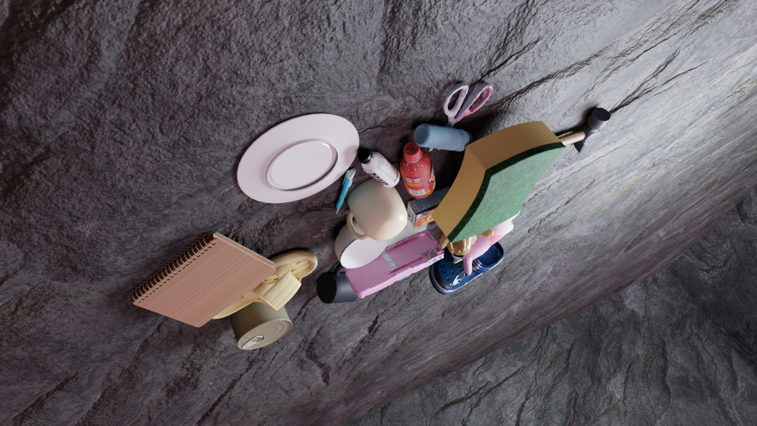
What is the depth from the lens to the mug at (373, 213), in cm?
103.8
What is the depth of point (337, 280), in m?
1.23
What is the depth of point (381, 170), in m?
0.94
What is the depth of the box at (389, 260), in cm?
121.7
